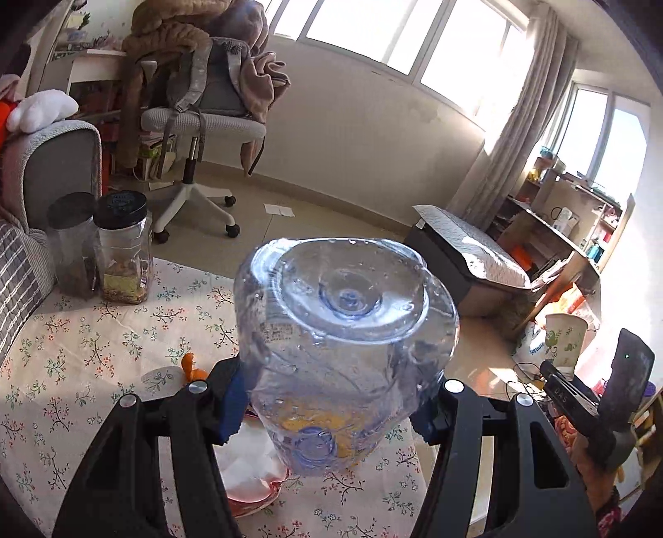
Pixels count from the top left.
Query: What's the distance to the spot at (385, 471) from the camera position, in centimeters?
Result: 26 cm.
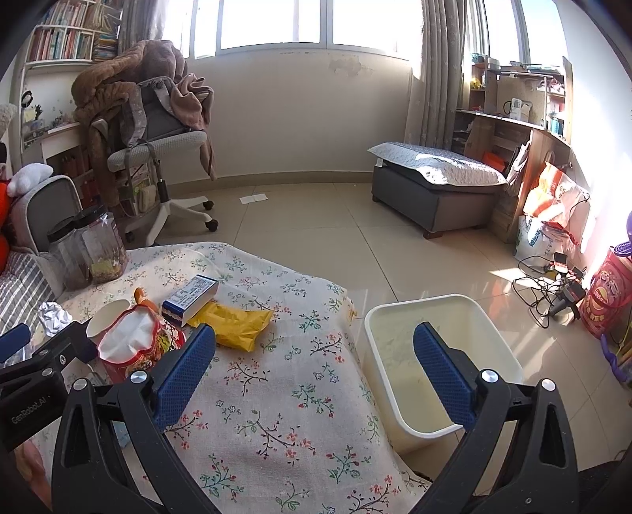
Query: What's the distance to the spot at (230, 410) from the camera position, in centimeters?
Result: 22 cm.
